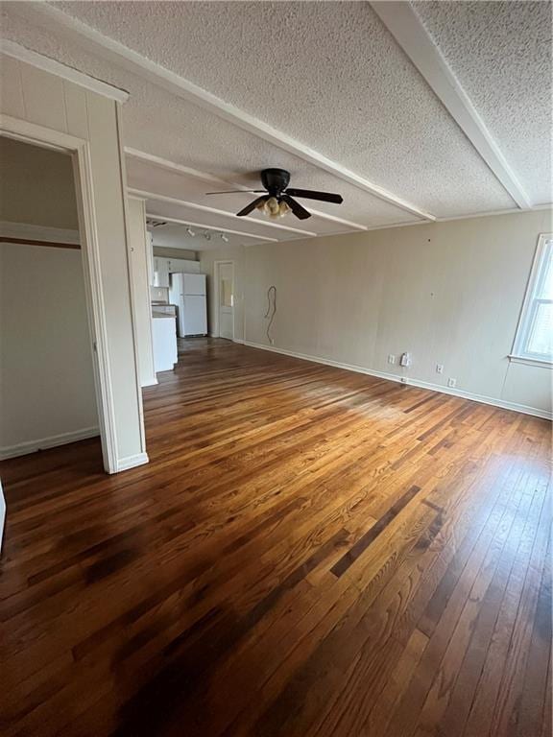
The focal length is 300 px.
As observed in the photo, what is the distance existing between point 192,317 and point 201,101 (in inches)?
269

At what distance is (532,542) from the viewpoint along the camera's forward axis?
6.04 ft

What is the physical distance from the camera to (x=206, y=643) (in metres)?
1.22

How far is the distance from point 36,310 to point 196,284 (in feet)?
20.1

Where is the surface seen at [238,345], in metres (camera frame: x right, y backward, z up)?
(-0.94, -7.50, 0.56)

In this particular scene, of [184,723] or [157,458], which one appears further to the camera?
[157,458]

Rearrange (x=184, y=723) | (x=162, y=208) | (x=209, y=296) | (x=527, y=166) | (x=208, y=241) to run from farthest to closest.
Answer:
(x=209, y=296)
(x=208, y=241)
(x=162, y=208)
(x=527, y=166)
(x=184, y=723)

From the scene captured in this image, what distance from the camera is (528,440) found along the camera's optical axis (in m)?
3.12

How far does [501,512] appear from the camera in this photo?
2.08 meters

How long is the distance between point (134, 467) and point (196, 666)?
1485 millimetres

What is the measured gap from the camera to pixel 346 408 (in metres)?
3.76

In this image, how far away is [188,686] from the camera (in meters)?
1.08

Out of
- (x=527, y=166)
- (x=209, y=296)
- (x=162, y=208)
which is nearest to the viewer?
(x=527, y=166)

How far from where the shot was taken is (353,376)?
17.2ft

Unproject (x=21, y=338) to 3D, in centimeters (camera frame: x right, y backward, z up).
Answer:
(-200, -238, 24)

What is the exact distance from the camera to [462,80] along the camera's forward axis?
1533 millimetres

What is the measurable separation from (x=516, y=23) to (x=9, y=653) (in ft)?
10.4

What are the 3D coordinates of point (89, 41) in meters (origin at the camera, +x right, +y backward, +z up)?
(-0.86, -1.40, 1.51)

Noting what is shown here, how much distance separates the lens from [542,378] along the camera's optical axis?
3645 millimetres

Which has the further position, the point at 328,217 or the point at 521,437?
the point at 328,217

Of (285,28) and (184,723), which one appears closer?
(184,723)

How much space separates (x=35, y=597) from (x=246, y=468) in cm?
137

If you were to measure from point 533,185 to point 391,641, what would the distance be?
151 inches
